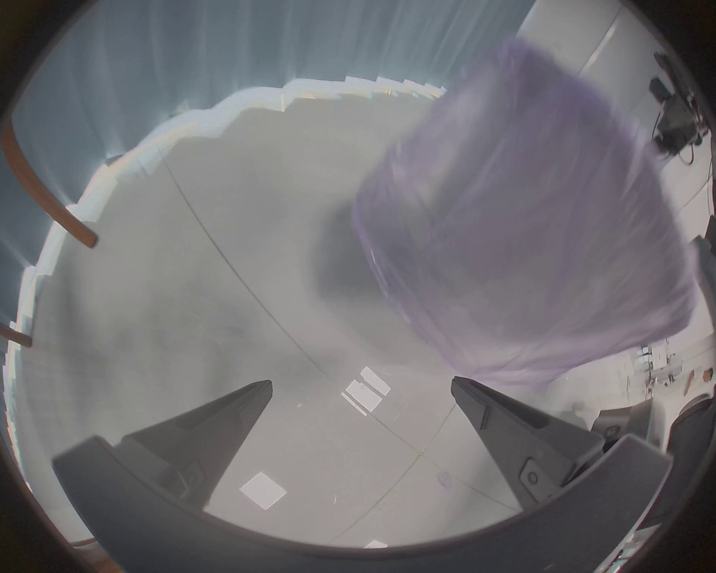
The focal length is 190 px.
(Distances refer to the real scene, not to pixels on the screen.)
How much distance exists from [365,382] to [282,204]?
0.260 metres

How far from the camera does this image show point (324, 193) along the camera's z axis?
0.928ft

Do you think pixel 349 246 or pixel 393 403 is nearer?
pixel 393 403

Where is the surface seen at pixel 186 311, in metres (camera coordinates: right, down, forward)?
(-0.201, 0.029, 0.178)

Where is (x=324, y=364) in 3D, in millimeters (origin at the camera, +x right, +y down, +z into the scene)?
(-36, 83, 199)

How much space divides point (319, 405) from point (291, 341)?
0.074m

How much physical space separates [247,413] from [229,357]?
140 mm

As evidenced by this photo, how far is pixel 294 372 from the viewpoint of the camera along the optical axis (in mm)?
189

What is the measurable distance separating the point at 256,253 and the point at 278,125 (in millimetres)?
345

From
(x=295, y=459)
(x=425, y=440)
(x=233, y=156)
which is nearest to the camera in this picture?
(x=295, y=459)

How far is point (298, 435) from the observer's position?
6.51 inches

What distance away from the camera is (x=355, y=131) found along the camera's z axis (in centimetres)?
38.0

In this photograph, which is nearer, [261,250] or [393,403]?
[393,403]

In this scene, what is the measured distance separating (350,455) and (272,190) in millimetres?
367

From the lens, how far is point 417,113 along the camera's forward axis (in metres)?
0.536

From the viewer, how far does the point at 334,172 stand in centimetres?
30.6

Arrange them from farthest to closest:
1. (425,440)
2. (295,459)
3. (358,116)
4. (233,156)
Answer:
(358,116)
(233,156)
(425,440)
(295,459)

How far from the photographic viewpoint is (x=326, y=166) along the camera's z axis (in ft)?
1.013

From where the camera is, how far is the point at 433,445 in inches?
7.35

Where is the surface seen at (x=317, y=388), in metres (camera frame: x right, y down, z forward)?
(-0.043, 0.107, 0.188)

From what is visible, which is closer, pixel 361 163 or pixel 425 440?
pixel 425 440

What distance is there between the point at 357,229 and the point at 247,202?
0.553 ft

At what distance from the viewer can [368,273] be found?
250mm
